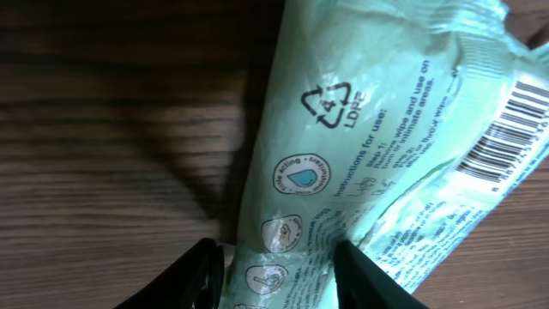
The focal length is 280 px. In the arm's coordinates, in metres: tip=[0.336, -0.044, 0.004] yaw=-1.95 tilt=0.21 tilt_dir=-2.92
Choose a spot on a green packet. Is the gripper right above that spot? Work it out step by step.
Green packet: at (403, 140)
Going straight down, the gripper lands at: (272, 253)
Gap right in the image ≈ 0.028 m
Gap up in the image ≈ 0.051 m
Image right, in the arm's axes = (cos(yaw), sin(yaw)) = (cos(-1.95), sin(-1.95)) = (-0.370, -0.929)
Image up, in the arm's axes = (-sin(yaw), cos(yaw)) = (0.929, -0.370)
Move = gap right · image right + gap up · image up = 0.028 · (-0.370, -0.929) + 0.051 · (0.929, -0.370) = (0.037, -0.045) m
Target = tip + move = (0.336, -0.044) + (0.037, -0.045) = (0.373, -0.089) m
Length of the move = √(0.037² + (-0.045)²) = 0.058 m
Lined up (within 0.02 m)? 0.058 ≥ 0.02, so no
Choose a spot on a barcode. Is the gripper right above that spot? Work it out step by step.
Barcode: at (494, 159)
Going straight down, the gripper lands at: (272, 253)
Gap right in the image ≈ 0.054 m
Gap up in the image ≈ 0.043 m
Image right, in the arm's axes = (cos(yaw), sin(yaw)) = (cos(-1.95), sin(-1.95)) = (-0.370, -0.929)
Image up, in the arm's axes = (-sin(yaw), cos(yaw)) = (0.929, -0.370)
Move = gap right · image right + gap up · image up = 0.054 · (-0.370, -0.929) + 0.043 · (0.929, -0.370) = (0.020, -0.066) m
Target = tip + move = (0.336, -0.044) + (0.020, -0.066) = (0.356, -0.110) m
Length of the move = √(0.020² + (-0.066)²) = 0.069 m
Lined up (within 0.02 m)? 0.069 ≥ 0.02, so no
